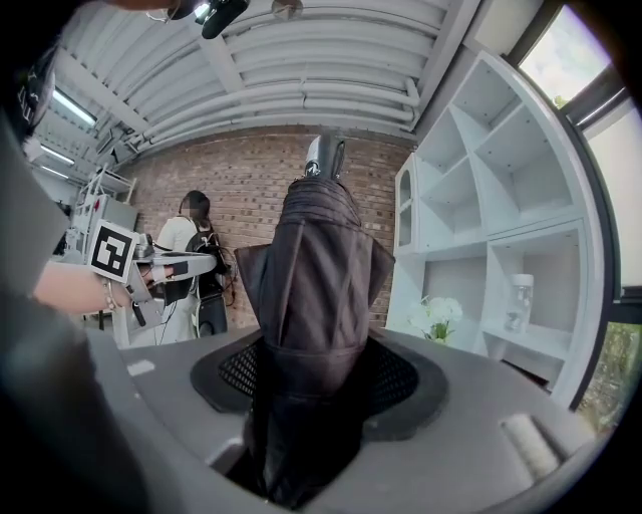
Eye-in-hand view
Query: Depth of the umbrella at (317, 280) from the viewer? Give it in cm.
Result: 7.5 cm
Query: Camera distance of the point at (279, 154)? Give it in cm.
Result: 123.3 cm
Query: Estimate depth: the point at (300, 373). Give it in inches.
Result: 2.7 in
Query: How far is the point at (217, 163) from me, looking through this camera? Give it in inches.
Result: 50.0 in
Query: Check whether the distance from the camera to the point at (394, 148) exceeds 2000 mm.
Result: no
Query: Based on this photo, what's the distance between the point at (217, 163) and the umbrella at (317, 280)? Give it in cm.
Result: 184.9 cm
